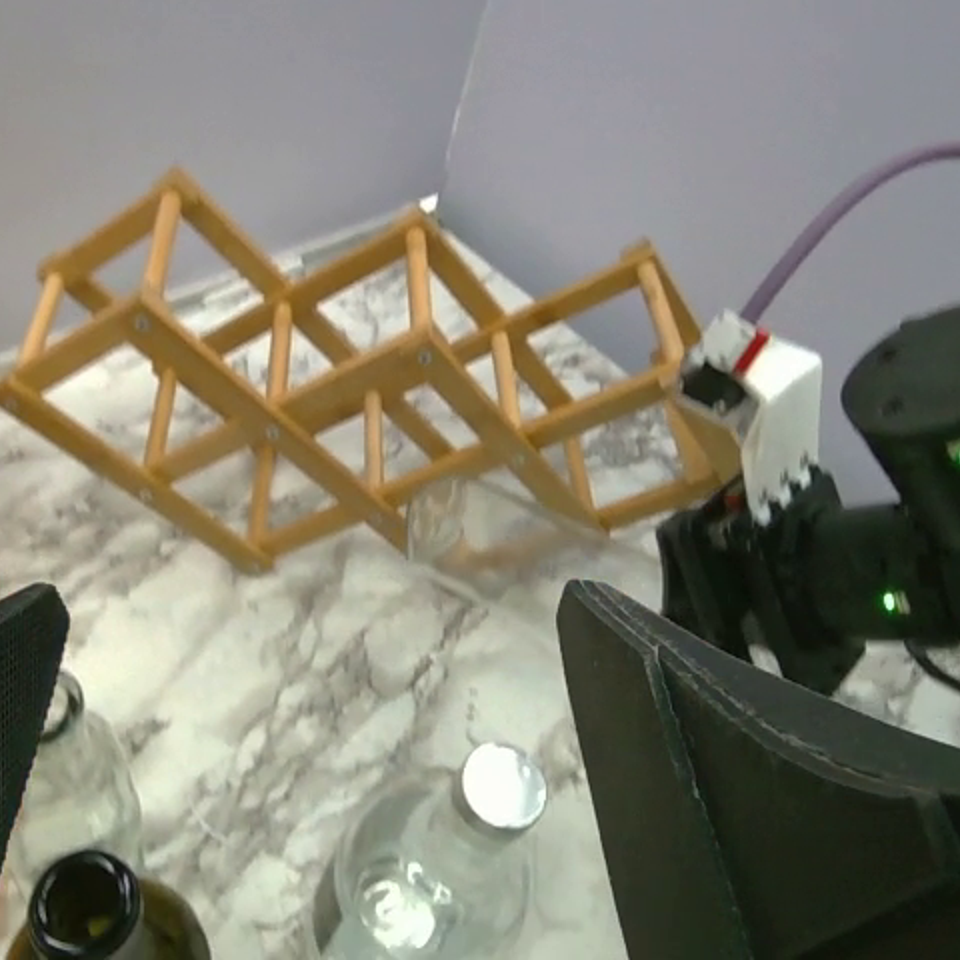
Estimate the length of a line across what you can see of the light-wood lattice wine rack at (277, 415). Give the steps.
Physical span: about 19.9 cm
Opposite edges: (350, 525), (397, 221)
Apparent span = sqrt((397 - 350)^2 + (525 - 221)^2) = 308 px
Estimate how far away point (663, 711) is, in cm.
10.4
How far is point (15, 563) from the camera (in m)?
0.610
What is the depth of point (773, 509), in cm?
35.2
